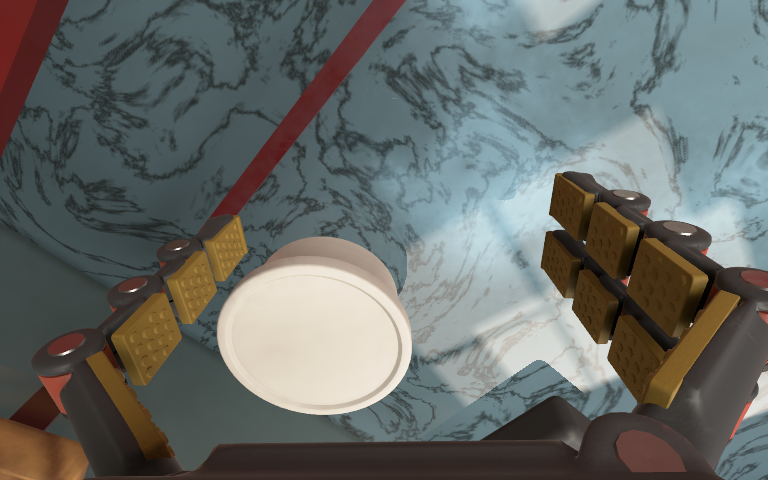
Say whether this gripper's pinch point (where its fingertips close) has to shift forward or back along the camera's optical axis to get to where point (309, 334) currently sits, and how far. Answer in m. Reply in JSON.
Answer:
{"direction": "forward", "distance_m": 0.026}

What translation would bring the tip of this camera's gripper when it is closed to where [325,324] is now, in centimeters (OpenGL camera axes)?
(-3.3, -4.8, -2.3)

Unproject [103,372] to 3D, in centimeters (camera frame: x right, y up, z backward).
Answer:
(-6.4, -3.0, -8.7)

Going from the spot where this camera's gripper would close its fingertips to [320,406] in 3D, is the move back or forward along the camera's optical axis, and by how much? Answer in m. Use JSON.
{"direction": "forward", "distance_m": 0.049}

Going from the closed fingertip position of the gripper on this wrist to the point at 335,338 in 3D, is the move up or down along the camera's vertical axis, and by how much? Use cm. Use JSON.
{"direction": "down", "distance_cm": 5.6}

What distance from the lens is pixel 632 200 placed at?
12.4cm

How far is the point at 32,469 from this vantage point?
0.908 feet

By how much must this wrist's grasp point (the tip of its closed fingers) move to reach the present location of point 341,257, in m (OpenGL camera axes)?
(-0.026, -0.015, -0.026)

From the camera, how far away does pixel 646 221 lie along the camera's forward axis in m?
0.113

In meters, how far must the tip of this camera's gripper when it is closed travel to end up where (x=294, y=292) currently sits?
0.058

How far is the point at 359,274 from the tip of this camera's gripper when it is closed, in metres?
0.029

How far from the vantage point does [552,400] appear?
0.860ft

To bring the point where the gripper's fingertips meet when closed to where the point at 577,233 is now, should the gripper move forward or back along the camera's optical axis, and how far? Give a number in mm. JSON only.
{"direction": "back", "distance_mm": 30}

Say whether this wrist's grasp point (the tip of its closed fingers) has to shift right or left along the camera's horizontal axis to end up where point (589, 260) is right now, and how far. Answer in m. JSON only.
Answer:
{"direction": "right", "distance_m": 0.072}

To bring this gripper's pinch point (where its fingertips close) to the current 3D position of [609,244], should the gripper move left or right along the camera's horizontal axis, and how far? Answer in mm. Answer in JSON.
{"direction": "right", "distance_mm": 65}

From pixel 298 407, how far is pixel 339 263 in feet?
0.314

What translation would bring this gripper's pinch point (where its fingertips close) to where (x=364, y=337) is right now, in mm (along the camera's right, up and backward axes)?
(-14, -55, -26)

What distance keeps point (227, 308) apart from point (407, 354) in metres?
0.092

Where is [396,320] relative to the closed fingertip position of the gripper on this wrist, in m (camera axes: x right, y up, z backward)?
(0.002, -0.045, -0.018)

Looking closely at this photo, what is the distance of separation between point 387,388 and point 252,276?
95 mm
